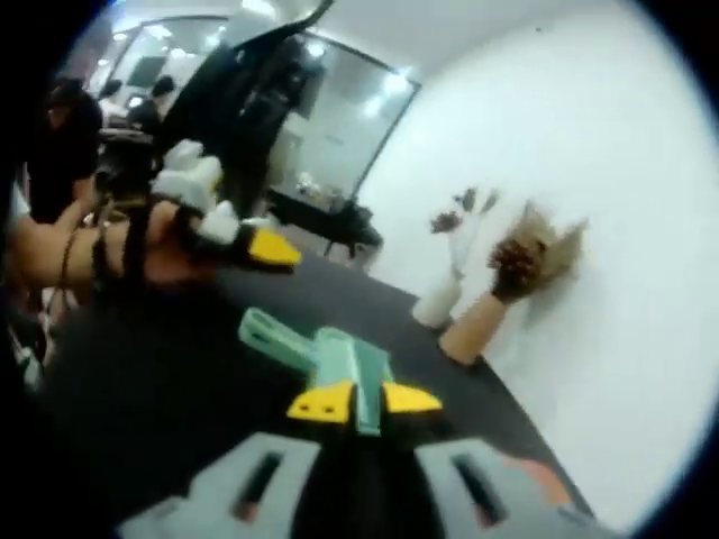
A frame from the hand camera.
What is the depth value of the point at (470, 202)? Answer in centimeters. A rough figure will do. Reply in plain English.
=> Measured from the camera, the point at (470, 202) is 45cm away.
Which is the closer of the two, the point at (310, 274) or the point at (375, 340)? Reply in plain English.
=> Weighing the point at (310, 274) against the point at (375, 340) for camera distance, the nearer is the point at (375, 340).
Check whether the point at (197, 190) lies at a greater depth than the point at (340, 301). Write 1 for yes and 0 for no.
=> 0
